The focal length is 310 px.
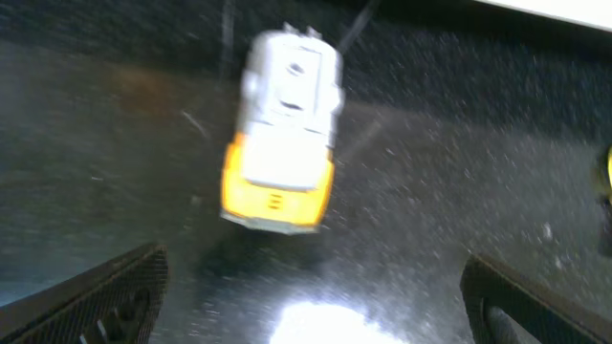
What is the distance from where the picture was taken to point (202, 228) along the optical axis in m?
0.20

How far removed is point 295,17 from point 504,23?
0.19 meters

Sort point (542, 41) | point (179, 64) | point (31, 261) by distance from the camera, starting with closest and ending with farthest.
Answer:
point (31, 261) → point (179, 64) → point (542, 41)

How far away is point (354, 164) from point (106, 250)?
16.9 centimetres

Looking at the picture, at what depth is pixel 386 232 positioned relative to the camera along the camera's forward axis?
0.707 ft

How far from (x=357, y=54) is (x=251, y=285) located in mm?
186

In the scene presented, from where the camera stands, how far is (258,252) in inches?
7.86

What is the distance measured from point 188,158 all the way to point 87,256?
3.28 inches

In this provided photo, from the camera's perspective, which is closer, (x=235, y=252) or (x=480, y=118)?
(x=235, y=252)

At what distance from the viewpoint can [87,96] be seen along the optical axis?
0.20 metres

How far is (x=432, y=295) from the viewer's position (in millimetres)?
211

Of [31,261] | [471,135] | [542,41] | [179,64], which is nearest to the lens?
[31,261]

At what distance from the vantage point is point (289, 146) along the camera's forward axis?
5.75 inches

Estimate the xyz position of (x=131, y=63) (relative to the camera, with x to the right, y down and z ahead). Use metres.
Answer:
(-0.116, -0.076, 0.213)

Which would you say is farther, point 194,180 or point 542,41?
point 542,41

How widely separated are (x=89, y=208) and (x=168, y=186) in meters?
0.05

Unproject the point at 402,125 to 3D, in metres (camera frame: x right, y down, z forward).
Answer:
(0.078, -0.036, 0.236)

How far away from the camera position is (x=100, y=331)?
70 millimetres

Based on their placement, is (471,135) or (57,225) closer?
(57,225)

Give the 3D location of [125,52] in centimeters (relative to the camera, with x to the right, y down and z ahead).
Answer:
(-12.1, -8.4, 21.4)

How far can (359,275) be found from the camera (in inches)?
8.12

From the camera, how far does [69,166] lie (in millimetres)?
193

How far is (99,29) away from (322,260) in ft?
0.73
